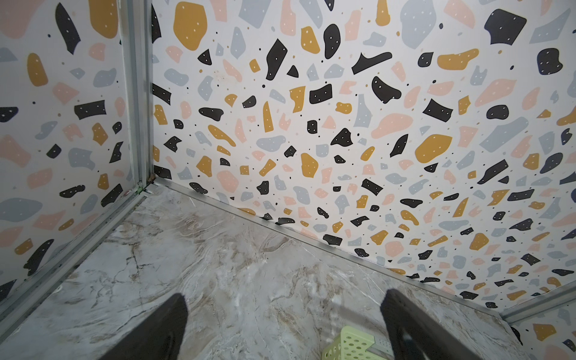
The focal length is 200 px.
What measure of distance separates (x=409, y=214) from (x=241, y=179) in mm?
429

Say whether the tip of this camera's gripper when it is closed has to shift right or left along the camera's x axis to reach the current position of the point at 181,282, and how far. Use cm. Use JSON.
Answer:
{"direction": "left", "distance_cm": 18.5}

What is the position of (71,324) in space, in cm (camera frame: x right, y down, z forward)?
(-29.4, 17.5, 27.6)

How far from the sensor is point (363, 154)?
43.2cm

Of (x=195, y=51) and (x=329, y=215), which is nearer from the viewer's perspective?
(x=195, y=51)

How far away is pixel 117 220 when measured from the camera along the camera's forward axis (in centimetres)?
40.4

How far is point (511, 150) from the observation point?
0.394 metres

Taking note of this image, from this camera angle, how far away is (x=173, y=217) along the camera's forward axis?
44.6cm

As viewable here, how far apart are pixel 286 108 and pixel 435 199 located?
1.309 feet

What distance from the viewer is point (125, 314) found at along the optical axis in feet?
1.000

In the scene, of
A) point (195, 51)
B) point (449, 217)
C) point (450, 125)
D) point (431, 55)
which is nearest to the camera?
point (431, 55)

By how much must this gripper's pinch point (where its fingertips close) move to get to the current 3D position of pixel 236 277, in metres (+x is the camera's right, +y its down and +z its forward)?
(-0.095, 0.117, 0.313)

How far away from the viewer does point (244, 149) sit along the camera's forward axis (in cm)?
45.5

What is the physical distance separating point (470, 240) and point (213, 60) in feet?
2.384

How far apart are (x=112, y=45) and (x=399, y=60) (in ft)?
1.521

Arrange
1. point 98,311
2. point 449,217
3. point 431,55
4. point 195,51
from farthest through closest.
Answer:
point 449,217 > point 195,51 > point 431,55 > point 98,311

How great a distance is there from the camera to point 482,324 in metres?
0.583

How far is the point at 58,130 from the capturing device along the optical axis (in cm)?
29.2

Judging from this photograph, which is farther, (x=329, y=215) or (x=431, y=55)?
(x=329, y=215)

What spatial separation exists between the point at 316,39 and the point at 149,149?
1.382 ft

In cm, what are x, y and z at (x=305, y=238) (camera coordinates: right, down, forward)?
(5.9, 13.2, 56.3)

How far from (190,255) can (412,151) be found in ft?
1.620

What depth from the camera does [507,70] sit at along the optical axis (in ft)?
1.065

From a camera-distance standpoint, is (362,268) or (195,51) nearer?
(195,51)

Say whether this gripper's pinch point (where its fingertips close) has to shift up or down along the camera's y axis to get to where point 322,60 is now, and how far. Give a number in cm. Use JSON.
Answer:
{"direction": "up", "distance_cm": 25.4}

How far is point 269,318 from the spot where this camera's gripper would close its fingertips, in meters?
0.336

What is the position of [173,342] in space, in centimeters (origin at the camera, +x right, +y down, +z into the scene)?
(-4.5, 5.8, 8.2)
